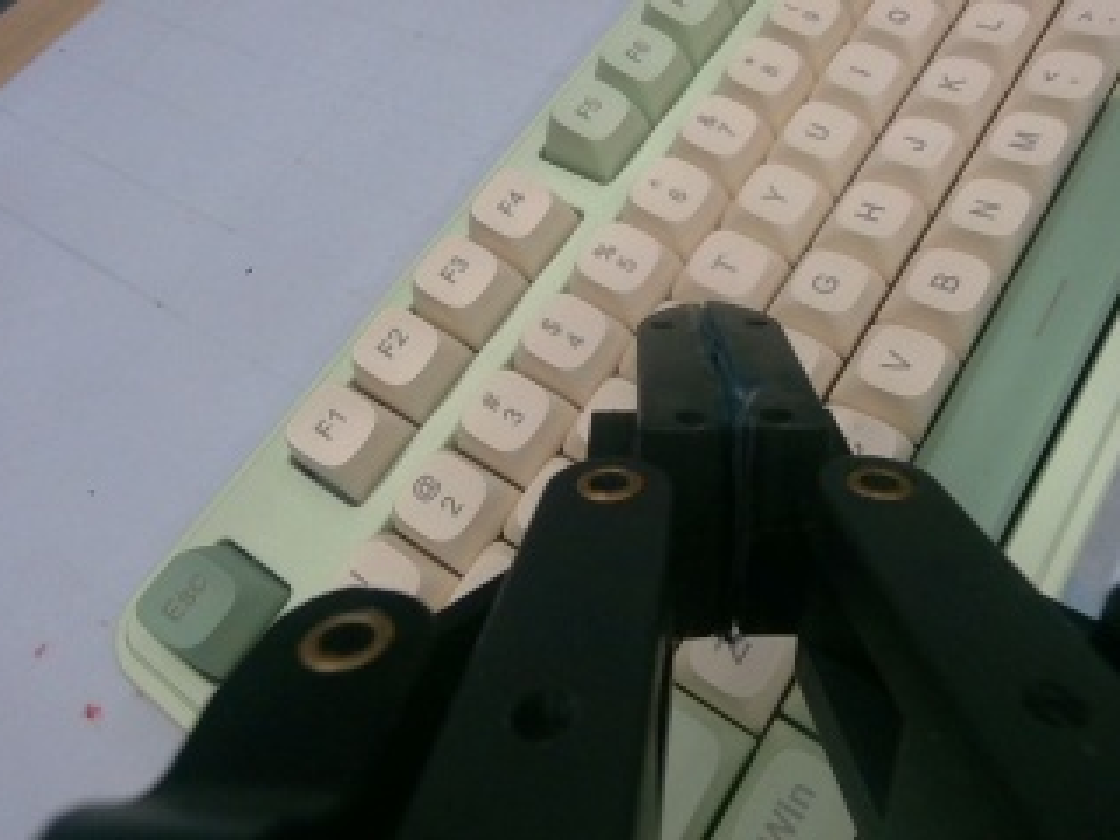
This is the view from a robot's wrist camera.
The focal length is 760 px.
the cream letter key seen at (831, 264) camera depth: 14.4 centimetres
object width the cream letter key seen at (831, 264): 1.6 centimetres
